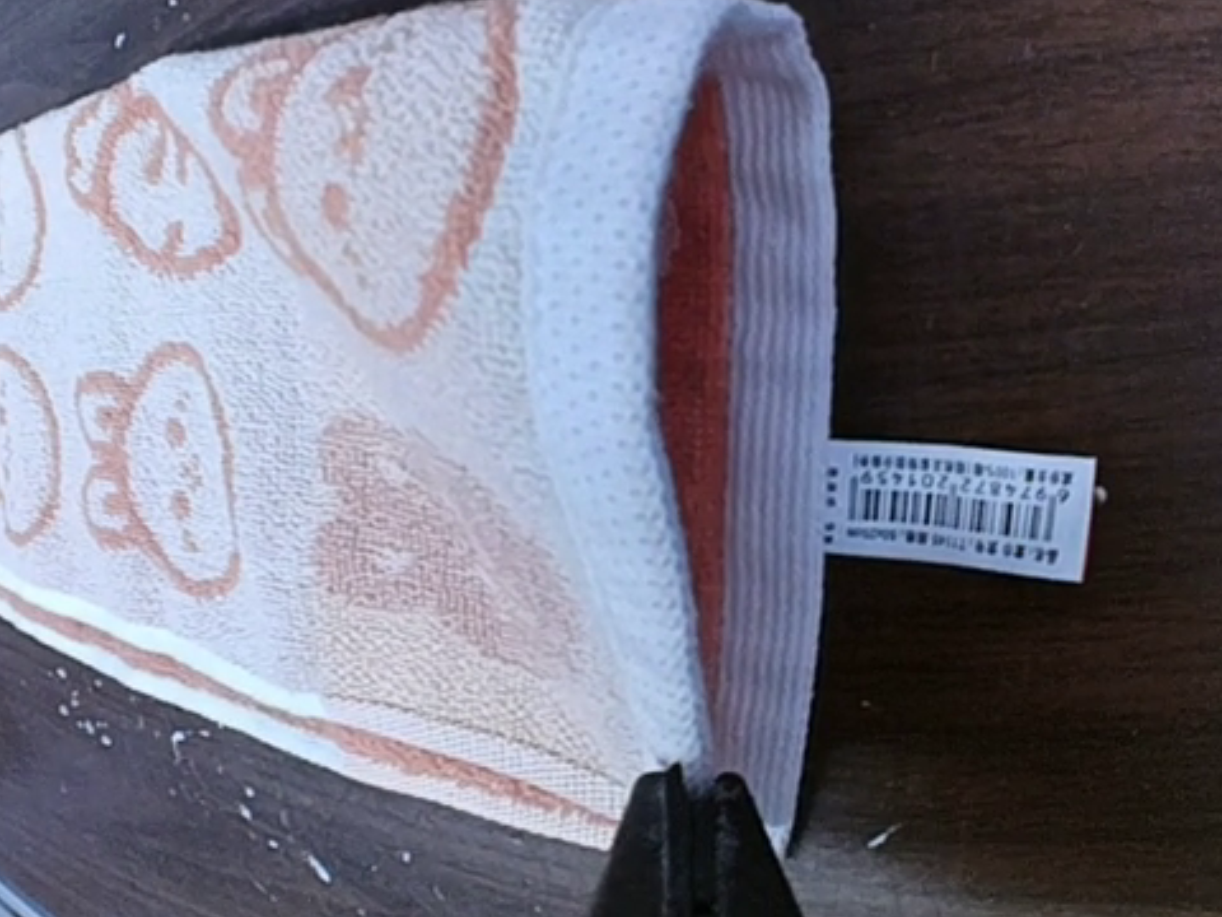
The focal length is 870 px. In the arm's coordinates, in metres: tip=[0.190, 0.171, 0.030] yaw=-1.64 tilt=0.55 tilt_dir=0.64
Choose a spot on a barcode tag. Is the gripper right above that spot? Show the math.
Barcode tag: pixel (961, 508)
Where the gripper would land: (736, 755)
Gap right in the picture: about 0.028 m
Gap up in the picture: about 0.034 m
Picture right, in the arm's axes = (cos(yaw), sin(yaw)) = (cos(-1.64), sin(-1.64)) = (-0.069, -0.998)
Picture up, in the arm's axes = (-sin(yaw), cos(yaw)) = (0.998, -0.069)
Move = gap right * picture right + gap up * picture up = 0.028 * (-0.069, -0.998) + 0.034 * (0.998, -0.069) = (0.032, -0.030) m
New position = tip + move = (0.190, 0.171) + (0.032, -0.030) = (0.222, 0.141) m
Distance to move = sqrt(0.032^2 + (-0.030)^2) = 0.044 m
Lined up (within 0.02 m)? 0.044 >= 0.02, so no
